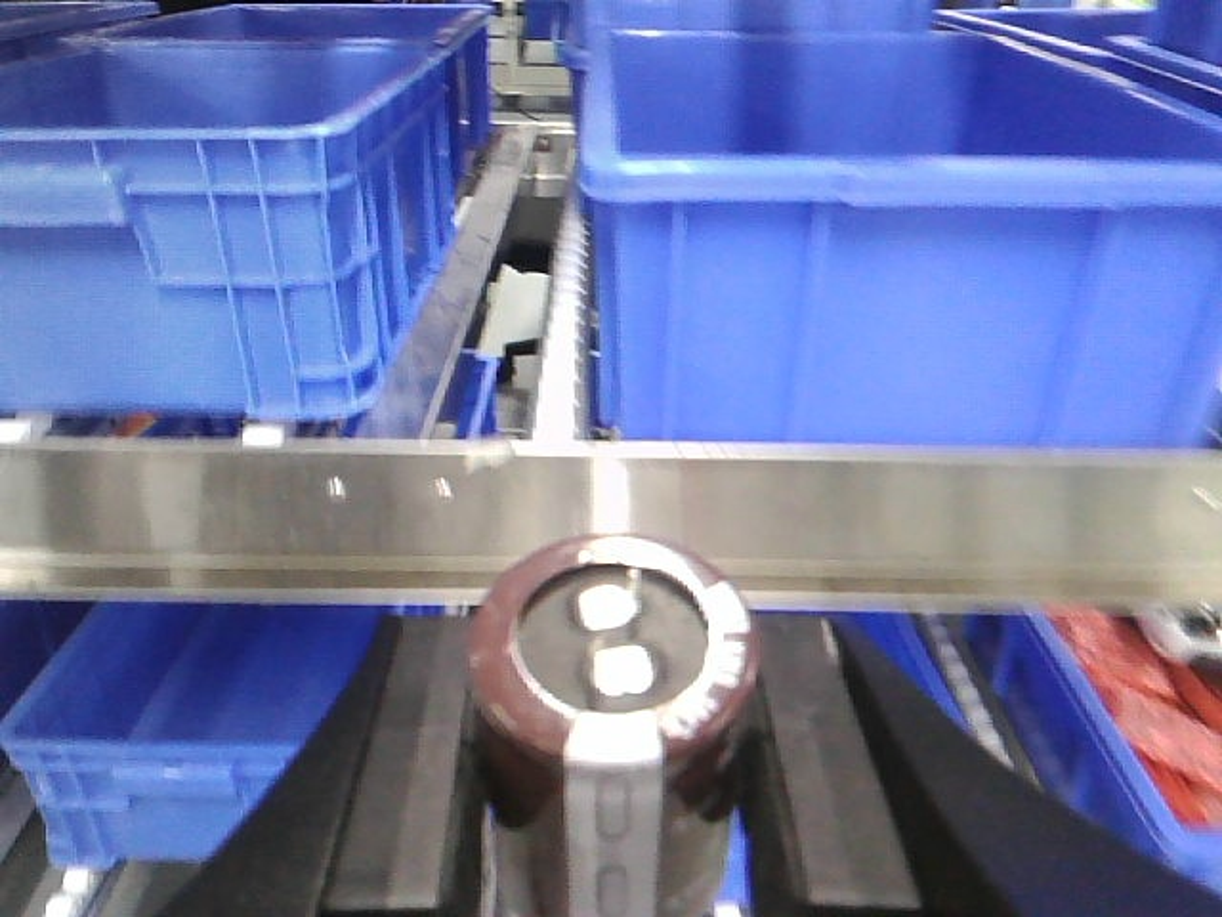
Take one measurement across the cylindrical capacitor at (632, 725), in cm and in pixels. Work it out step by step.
Actual size: about 2.5 cm
Endpoints: (480, 725), (739, 725)
Apparent size = 739 - 480 = 259 px
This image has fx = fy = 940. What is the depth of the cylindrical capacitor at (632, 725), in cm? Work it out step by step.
Distance from the camera = focal length * actual size / apparent size = 940 * 2.5 / 259 = 9.1 cm
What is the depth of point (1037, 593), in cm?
52.7
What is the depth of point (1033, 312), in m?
0.474
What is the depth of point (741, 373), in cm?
49.4
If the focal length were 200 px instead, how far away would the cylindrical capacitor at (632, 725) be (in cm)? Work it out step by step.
Distance from the camera = focal length * actual size / apparent size = 200 * 2.5 / 259 = 1.9 cm
